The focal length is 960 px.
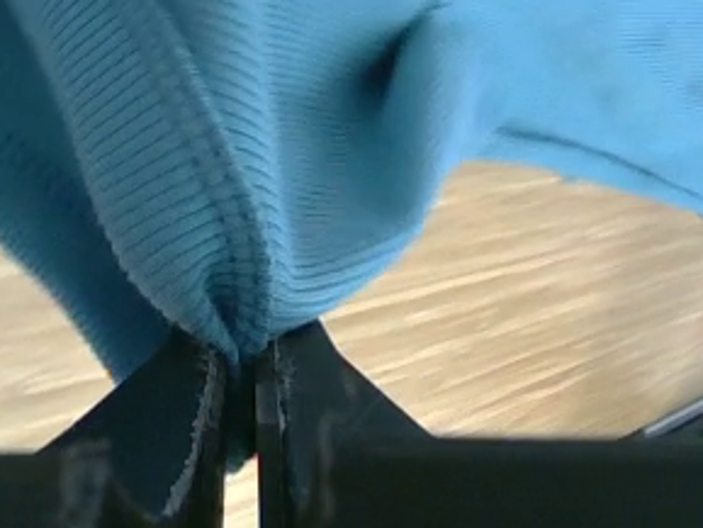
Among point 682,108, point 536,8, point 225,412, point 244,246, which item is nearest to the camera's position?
point 225,412

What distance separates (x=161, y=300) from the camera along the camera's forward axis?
0.400ft

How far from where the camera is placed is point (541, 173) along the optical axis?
1.141 ft

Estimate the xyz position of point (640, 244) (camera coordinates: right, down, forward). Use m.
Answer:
(0.128, -0.010, 0.440)

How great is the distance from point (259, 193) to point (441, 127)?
122mm

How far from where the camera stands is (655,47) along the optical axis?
0.308m

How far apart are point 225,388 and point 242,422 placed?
0.042 feet

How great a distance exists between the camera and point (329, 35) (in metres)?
0.216

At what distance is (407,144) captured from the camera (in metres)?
0.233

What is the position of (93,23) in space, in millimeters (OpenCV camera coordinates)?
(-36, -33, 127)

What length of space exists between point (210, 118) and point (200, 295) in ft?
0.075

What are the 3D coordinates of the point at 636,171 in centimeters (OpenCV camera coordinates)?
(9.9, -3.3, 34.2)

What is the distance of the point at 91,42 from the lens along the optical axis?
12.7cm

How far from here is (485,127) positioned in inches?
11.12

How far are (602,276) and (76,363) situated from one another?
26.1cm

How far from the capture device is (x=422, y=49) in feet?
0.773

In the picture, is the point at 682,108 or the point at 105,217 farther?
the point at 682,108

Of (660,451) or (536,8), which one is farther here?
(536,8)

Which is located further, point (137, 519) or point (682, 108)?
point (682, 108)

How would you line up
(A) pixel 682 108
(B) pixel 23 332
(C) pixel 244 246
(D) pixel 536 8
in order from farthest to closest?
(A) pixel 682 108
(D) pixel 536 8
(B) pixel 23 332
(C) pixel 244 246

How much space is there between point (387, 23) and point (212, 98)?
110mm

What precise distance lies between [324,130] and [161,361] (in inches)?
5.08

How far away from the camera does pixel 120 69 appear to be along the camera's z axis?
0.410ft
